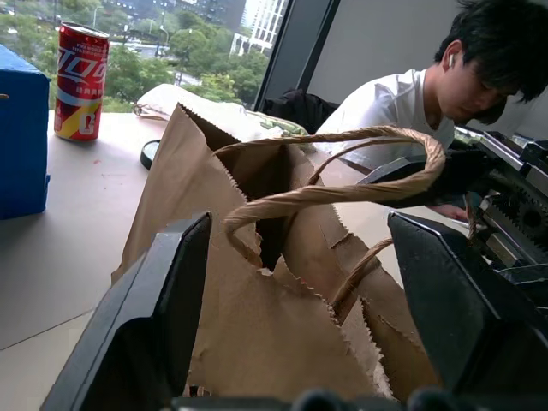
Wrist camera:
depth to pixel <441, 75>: 856 mm
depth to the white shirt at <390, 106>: 883 mm
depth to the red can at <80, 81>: 416 mm
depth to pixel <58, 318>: 231 mm
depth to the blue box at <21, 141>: 261 mm
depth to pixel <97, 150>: 453 mm
